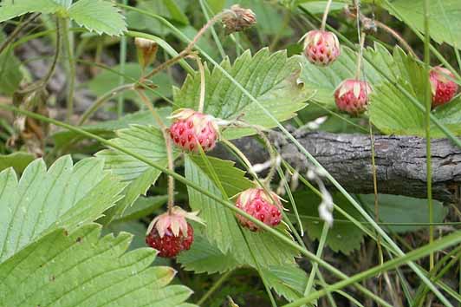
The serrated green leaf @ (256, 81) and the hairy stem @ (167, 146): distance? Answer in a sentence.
The estimated distance from the hairy stem @ (167, 146) to the serrated green leaf @ (256, 81) is 0.031 metres.
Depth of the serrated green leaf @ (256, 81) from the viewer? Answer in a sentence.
From where the picture was taken, the serrated green leaf @ (256, 81) is about 0.257 metres away.
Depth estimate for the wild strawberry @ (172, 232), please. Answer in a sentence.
Seen from the camera, the wild strawberry @ (172, 232) lies at a depth of 0.232 metres.
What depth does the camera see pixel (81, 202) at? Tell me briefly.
Pixel (81, 202) is at a depth of 0.228 metres.
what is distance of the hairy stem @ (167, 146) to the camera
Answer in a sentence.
By my estimate, the hairy stem @ (167, 146) is 0.243 metres from the camera.
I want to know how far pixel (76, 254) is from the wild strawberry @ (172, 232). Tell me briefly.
Pixel (76, 254) and the wild strawberry @ (172, 232) are 0.028 metres apart.
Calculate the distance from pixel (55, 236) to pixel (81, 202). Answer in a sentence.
In the real scene, pixel (55, 236) and pixel (81, 202) are separated by 0.018 metres, point to point.
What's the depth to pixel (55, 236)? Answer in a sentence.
In this image, the depth of pixel (55, 236) is roughly 0.211 metres.
